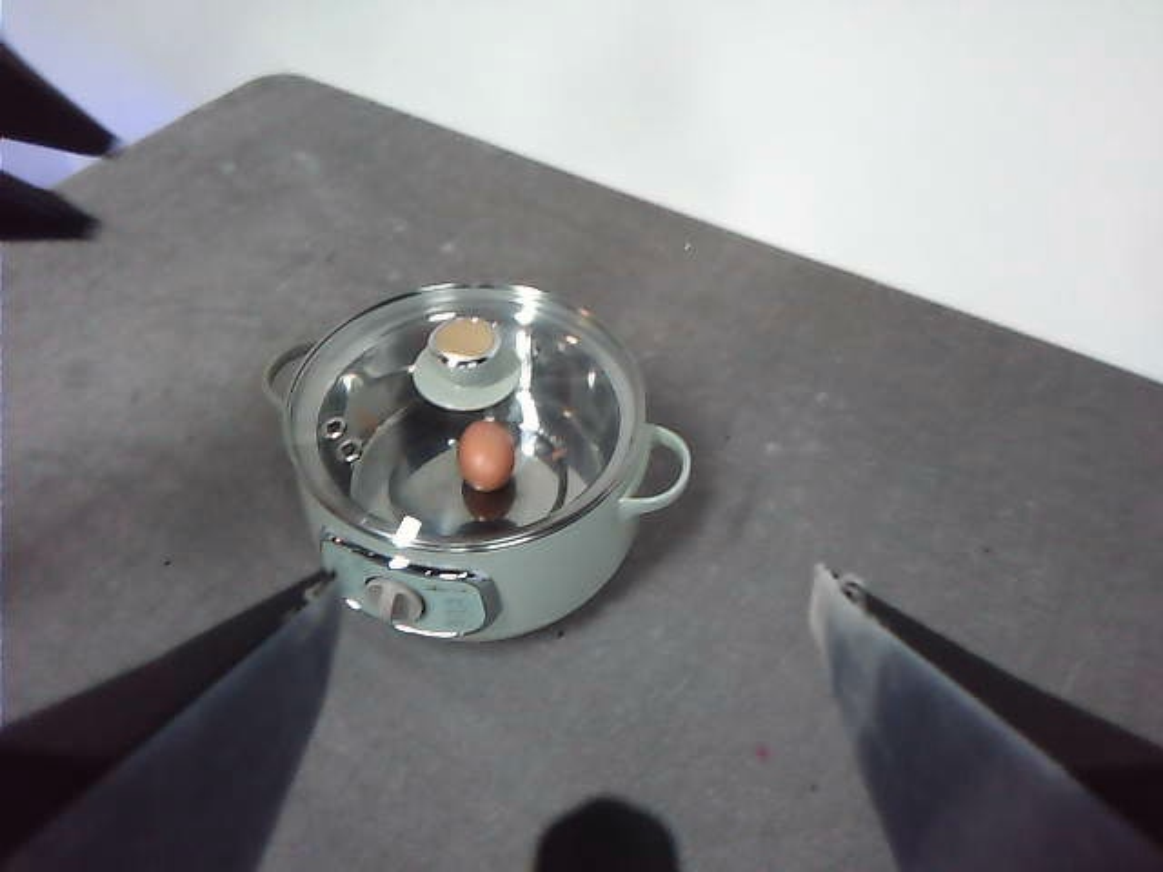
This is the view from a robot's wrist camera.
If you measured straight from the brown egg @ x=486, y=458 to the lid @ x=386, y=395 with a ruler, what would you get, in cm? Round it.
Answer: Estimated: 10 cm.
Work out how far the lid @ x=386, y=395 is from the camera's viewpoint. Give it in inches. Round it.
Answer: About 24 in from the camera.
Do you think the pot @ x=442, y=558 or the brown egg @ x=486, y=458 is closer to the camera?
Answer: The pot.
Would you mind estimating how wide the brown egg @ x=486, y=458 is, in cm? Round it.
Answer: About 4 cm.
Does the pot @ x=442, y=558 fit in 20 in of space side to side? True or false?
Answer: True.
